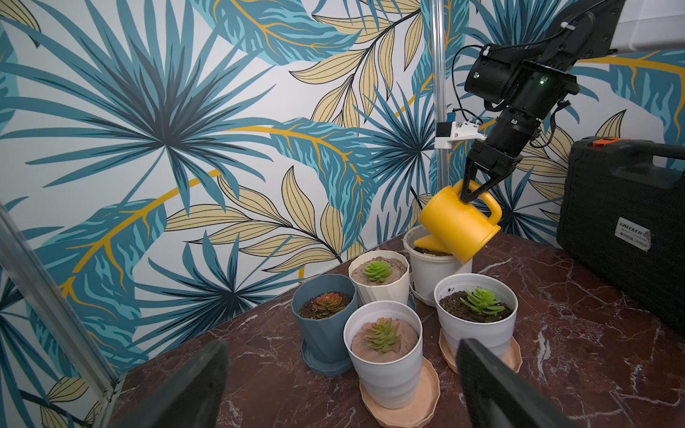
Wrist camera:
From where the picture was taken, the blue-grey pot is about 17 inches away.
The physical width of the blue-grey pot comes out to 5 inches.
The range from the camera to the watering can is 17 inches.
